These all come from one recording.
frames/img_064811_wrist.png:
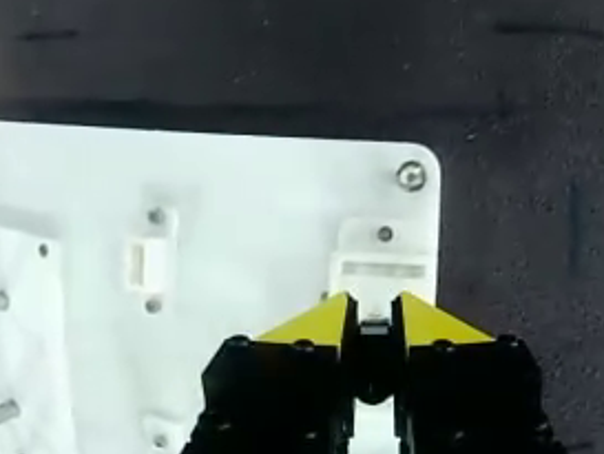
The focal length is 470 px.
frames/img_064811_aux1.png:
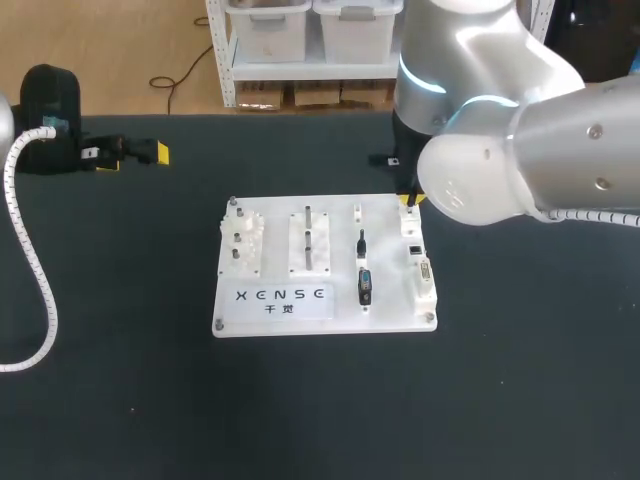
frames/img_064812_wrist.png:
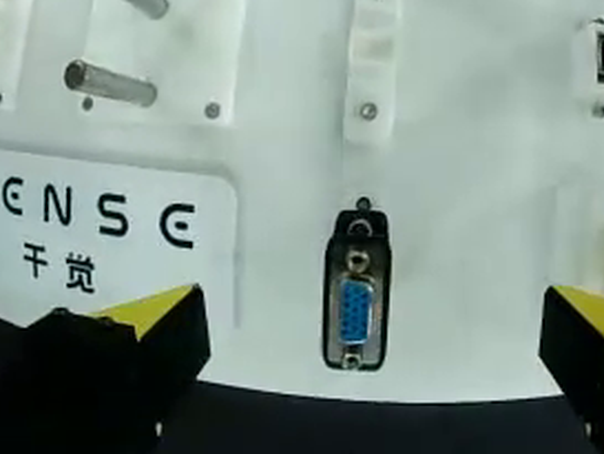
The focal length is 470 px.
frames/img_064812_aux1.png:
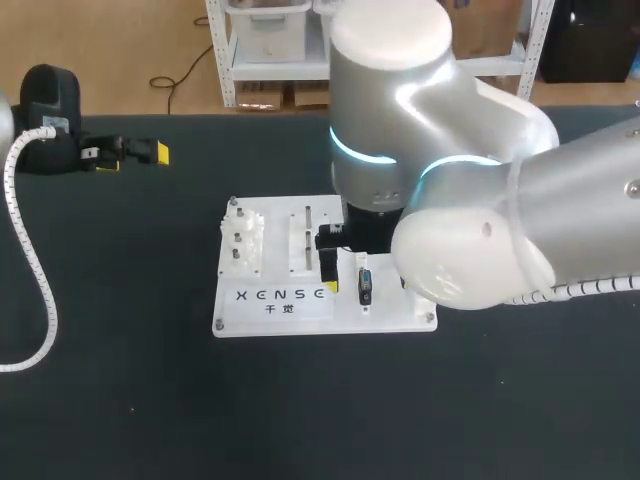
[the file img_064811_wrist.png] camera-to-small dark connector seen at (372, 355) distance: 4 in
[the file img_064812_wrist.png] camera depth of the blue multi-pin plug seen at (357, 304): 4 in
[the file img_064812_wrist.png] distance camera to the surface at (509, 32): 5 in
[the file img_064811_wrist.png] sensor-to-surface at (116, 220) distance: 6 in
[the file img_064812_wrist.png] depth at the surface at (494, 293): 6 in
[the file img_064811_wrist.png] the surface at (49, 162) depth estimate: 7 in
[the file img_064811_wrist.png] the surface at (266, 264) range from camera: 6 in
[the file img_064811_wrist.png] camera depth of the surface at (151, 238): 6 in
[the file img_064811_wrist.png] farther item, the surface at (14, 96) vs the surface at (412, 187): The surface at (14, 96)
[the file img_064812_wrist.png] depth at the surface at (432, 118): 6 in
